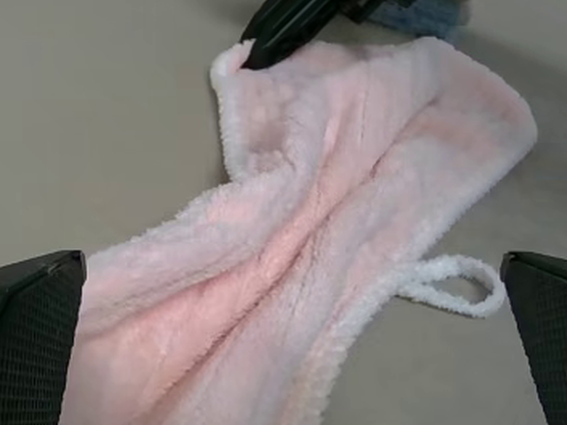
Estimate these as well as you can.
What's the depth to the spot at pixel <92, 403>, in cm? About 16.5 cm from the camera.
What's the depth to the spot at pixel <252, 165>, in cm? About 26.0 cm from the camera.
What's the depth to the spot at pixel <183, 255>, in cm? About 20.1 cm from the camera.
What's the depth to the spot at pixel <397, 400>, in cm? About 19.3 cm from the camera.
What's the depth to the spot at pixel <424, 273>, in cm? About 23.9 cm from the camera.
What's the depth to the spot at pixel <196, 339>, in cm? About 18.7 cm from the camera.
